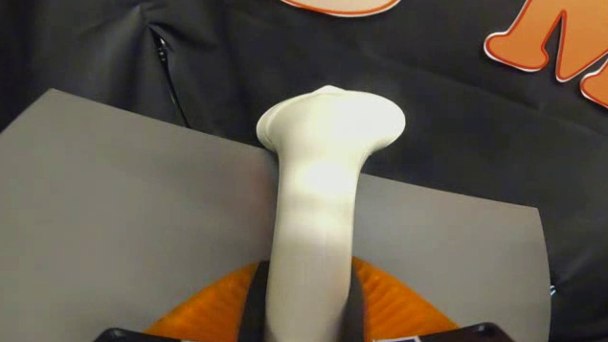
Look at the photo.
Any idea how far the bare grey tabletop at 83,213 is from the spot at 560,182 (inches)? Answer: 32.2 in.
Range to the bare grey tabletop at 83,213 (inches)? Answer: 7.0 in.
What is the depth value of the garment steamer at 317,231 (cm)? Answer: 12.7 cm.
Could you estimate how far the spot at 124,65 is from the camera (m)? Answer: 0.568 m.
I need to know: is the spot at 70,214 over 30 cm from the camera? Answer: No.
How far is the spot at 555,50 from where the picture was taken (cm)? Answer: 33.5 cm.
